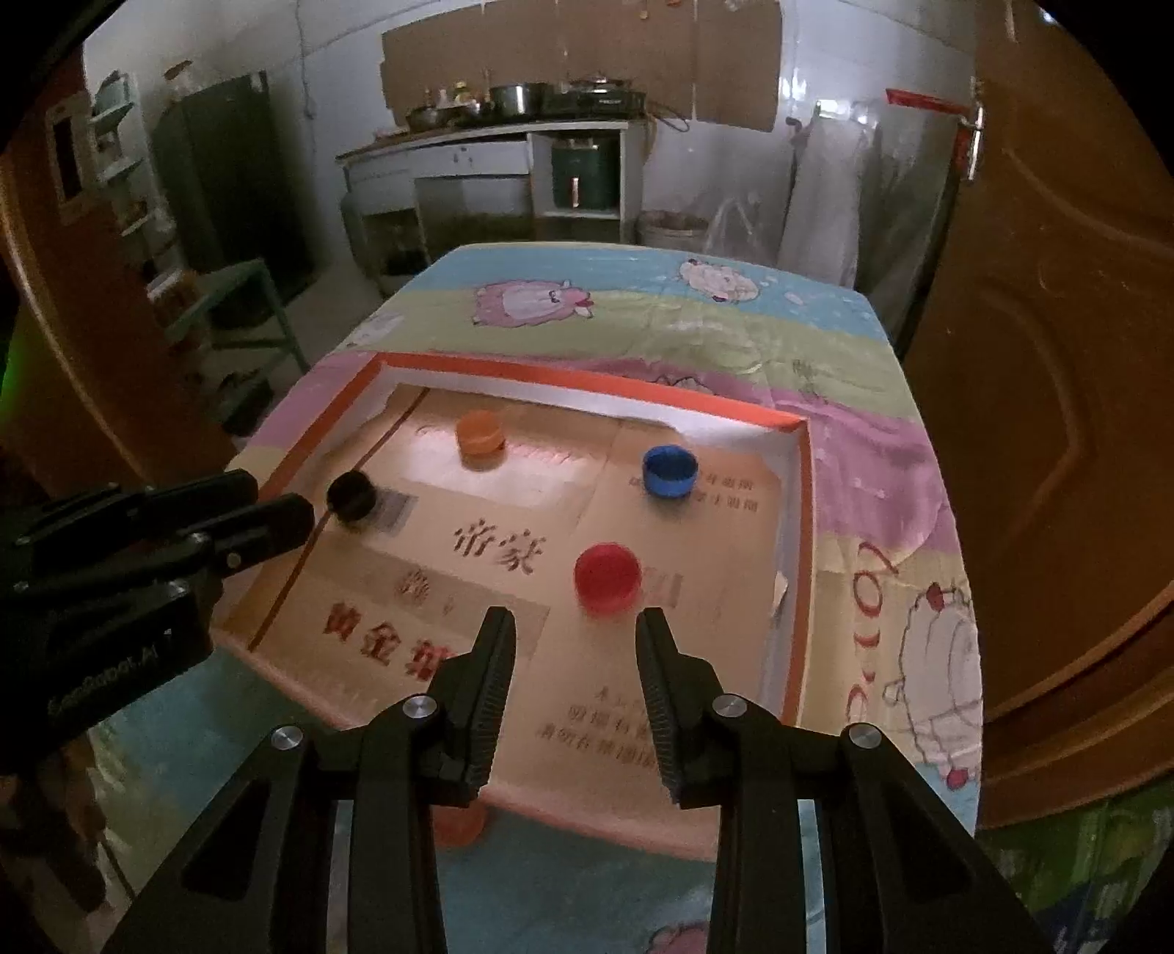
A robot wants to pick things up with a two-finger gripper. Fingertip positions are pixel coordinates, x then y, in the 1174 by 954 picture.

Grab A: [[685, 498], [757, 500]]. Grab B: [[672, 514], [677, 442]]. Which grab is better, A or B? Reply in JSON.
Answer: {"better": "B", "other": "finger_hits_object"}

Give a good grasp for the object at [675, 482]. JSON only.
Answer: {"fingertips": [[624, 467], [714, 483]]}

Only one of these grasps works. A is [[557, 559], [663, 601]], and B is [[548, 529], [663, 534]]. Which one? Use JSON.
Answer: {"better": "A", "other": "misses"}

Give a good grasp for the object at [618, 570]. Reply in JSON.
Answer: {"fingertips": [[551, 581], [662, 583]]}

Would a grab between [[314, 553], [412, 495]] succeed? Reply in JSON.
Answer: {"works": false, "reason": "slips"}

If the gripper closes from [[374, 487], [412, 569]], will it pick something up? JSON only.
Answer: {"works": false, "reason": "finger_hits_object"}

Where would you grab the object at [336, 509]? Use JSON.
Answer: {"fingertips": [[320, 525], [388, 477]]}

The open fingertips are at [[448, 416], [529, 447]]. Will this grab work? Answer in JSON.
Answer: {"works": true}

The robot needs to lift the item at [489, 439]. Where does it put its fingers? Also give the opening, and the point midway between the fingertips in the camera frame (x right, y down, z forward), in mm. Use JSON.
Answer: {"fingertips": [[441, 446], [518, 424]], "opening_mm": 50, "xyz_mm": [-62, -42, 277]}

